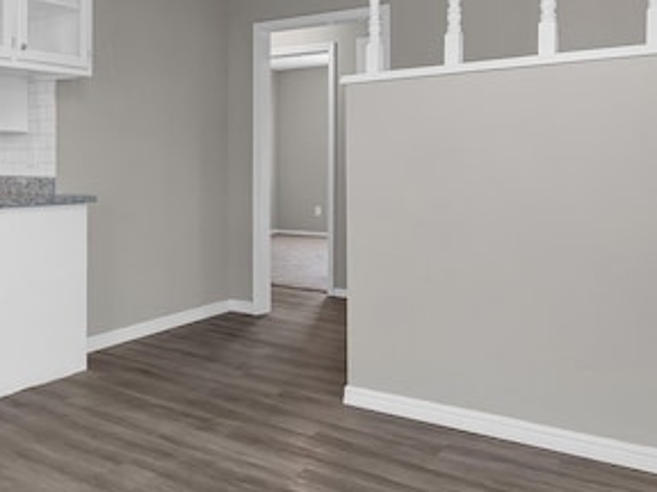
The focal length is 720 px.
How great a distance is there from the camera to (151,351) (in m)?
4.44

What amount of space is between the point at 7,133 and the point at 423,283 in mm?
2505

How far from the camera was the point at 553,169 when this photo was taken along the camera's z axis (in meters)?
3.21

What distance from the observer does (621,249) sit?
313cm

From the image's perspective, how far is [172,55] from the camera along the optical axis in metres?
4.91

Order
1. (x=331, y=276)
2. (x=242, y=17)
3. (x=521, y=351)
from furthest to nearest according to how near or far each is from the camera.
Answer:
(x=331, y=276), (x=242, y=17), (x=521, y=351)

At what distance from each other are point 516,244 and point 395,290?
0.59 metres

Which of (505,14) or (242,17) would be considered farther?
(242,17)

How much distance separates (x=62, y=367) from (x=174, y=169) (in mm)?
1744

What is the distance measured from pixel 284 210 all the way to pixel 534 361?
8.06m

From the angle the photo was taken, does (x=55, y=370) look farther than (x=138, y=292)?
No

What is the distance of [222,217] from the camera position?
18.3 ft

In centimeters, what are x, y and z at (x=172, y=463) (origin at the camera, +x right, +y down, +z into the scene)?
(-62, 84, 287)

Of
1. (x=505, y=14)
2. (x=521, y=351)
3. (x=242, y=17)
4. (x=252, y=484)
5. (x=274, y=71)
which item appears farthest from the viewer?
(x=274, y=71)

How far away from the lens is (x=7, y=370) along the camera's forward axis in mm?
3450

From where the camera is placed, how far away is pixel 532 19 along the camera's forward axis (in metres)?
4.46

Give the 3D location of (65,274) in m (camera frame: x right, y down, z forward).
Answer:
(-1.41, 0.16, 3.75)

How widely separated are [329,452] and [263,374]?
1.07 metres

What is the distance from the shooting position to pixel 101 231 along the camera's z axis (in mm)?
4412

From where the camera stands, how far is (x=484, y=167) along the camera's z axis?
332 centimetres

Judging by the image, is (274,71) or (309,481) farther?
(274,71)

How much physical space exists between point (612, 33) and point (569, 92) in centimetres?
140

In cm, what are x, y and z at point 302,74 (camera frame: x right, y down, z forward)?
(-41, -260, 1087)
